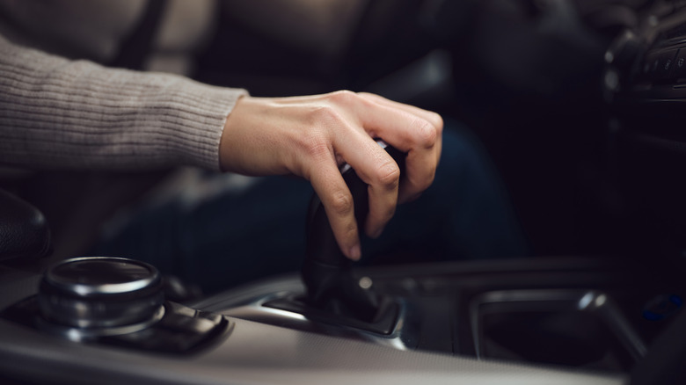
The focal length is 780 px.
- farther from camera (the cup holder vs the round control dial): cup holder
- Distance (the round control dial at 100,293, the gear lever at 332,258) (inches): 6.1
- pixel 124,199 vs pixel 102,76 closest: pixel 102,76
